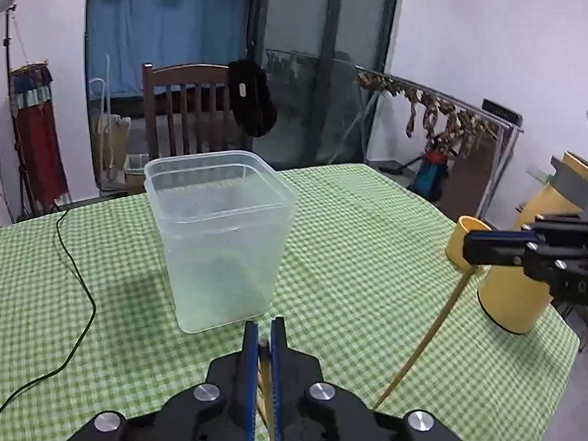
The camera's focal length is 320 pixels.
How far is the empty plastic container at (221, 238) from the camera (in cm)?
32.5
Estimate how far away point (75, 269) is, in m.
0.451
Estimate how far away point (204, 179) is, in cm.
41.2
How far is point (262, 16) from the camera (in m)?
1.696
